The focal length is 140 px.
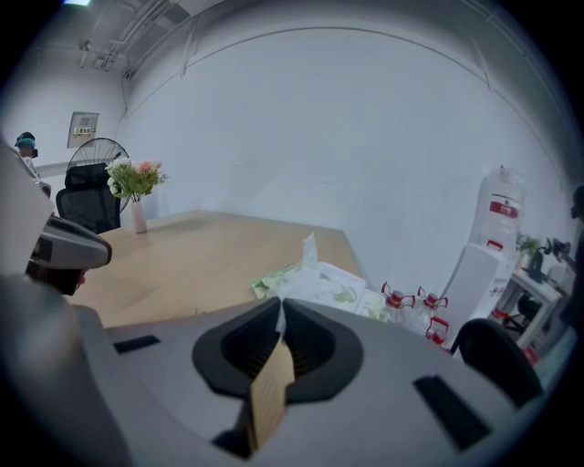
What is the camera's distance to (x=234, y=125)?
2.291 ft

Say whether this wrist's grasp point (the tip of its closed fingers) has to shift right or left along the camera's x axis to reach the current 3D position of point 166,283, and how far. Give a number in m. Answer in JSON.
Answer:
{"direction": "left", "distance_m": 0.233}

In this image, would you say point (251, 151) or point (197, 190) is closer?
point (251, 151)

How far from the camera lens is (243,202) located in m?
0.818

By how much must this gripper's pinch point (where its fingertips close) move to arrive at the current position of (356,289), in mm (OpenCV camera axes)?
(107, 29, 72)

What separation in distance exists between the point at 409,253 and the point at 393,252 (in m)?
0.104

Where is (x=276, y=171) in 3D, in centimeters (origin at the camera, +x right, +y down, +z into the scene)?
(-5.4, -34.0, 71.6)

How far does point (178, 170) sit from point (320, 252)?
1.245m

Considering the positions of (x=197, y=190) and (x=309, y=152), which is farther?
(x=197, y=190)

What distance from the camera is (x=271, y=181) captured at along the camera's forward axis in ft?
2.422

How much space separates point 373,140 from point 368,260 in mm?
638

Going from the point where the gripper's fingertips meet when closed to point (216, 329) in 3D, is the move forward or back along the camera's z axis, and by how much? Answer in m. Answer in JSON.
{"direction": "back", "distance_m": 0.044}

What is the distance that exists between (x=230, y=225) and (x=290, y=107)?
2.328ft

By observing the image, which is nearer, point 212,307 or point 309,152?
point 212,307

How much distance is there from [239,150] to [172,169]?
0.712 metres

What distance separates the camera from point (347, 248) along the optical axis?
1.547ft

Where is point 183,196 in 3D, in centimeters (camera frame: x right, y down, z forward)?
(-83.3, -29.6, 94.7)

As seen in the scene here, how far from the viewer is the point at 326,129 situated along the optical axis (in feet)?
1.941

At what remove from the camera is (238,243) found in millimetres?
436

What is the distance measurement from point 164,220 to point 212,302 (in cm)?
66.7

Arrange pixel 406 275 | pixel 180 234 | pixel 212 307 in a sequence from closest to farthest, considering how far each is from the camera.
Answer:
pixel 212 307, pixel 180 234, pixel 406 275

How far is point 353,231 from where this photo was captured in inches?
27.26

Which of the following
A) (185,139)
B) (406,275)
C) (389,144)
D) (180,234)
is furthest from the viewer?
(185,139)

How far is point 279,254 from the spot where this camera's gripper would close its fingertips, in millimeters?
282

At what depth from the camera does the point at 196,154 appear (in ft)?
2.683

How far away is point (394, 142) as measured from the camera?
517 millimetres

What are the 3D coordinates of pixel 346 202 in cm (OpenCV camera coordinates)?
(30.6, -15.5, 66.7)
